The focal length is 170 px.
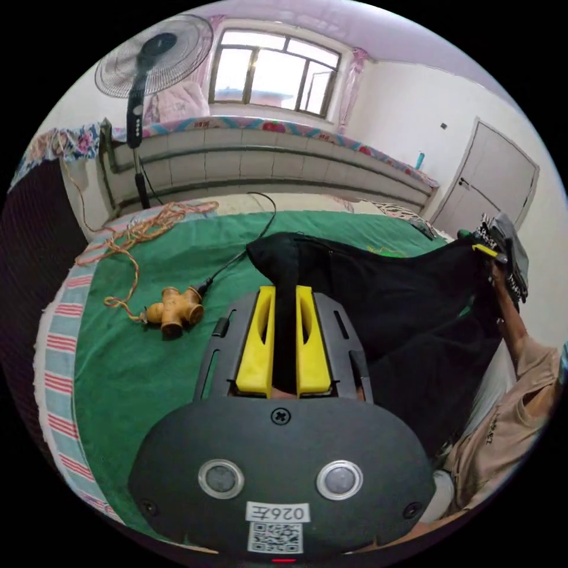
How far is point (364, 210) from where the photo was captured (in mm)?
732

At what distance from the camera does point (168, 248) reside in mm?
355

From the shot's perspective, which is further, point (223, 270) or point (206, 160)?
point (206, 160)

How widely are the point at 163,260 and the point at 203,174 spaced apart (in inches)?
33.96

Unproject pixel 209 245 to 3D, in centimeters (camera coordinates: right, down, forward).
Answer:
(-18.9, -10.7, 38.0)

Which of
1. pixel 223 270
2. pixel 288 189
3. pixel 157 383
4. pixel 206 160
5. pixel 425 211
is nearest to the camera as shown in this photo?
pixel 157 383

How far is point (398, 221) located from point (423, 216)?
198.8cm

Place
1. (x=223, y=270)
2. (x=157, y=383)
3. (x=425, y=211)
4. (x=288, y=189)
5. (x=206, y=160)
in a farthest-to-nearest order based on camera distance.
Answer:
(x=425, y=211), (x=288, y=189), (x=206, y=160), (x=223, y=270), (x=157, y=383)

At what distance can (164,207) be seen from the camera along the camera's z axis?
43.1 cm

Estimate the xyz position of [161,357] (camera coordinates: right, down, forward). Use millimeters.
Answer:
(-210, 114, 221)

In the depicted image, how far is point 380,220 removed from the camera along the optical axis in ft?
2.179

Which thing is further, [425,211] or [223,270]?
[425,211]

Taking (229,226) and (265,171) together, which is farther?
(265,171)

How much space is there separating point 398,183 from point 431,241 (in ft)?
3.906

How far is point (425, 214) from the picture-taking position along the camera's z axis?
1.836 metres

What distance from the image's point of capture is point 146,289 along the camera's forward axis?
0.975ft

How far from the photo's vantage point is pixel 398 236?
62.0 cm

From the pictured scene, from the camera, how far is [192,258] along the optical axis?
1.175 feet

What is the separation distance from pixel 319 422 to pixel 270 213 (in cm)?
55.2

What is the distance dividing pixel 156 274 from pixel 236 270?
7.80 inches

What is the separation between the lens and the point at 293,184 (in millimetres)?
1116

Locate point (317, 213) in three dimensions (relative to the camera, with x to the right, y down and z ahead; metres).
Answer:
(0.114, -0.275, 0.569)

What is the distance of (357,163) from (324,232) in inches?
46.01
